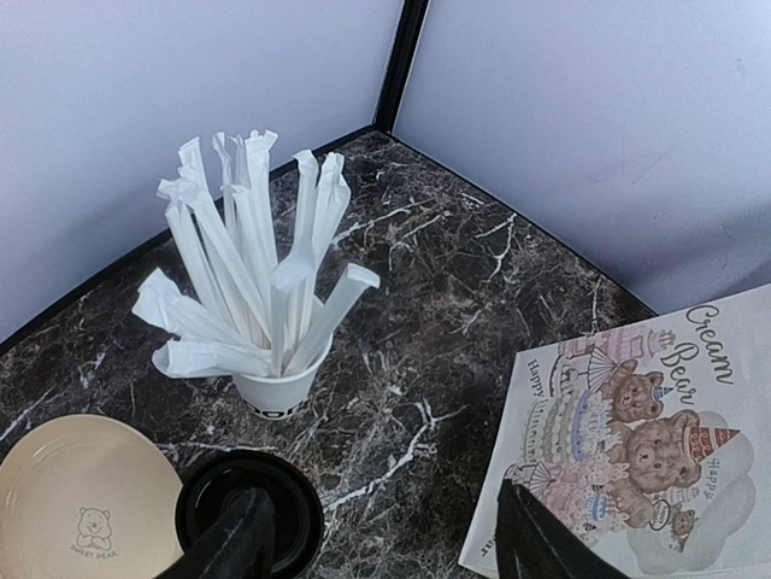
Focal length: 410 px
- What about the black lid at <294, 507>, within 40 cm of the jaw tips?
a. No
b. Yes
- b
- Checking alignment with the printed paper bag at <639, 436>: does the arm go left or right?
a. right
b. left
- a
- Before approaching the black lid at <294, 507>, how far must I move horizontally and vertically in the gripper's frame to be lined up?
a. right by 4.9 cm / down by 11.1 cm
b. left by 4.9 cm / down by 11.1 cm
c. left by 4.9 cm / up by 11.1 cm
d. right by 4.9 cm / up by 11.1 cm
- b
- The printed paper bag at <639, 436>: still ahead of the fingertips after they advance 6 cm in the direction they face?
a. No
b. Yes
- b
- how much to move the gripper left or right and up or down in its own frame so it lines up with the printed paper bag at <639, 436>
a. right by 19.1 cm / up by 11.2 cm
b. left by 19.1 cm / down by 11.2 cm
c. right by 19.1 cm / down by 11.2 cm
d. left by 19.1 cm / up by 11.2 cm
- c
